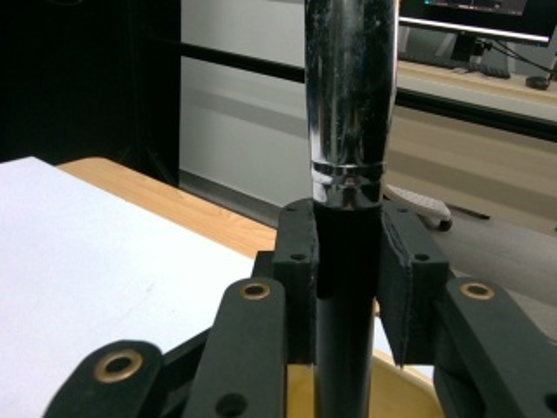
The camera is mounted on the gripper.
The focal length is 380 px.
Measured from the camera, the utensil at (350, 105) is 3 in away.
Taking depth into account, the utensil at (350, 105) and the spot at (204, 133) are 71 in apart.
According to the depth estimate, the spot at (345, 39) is 3 in from the camera.
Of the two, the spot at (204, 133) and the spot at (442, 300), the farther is the spot at (204, 133).
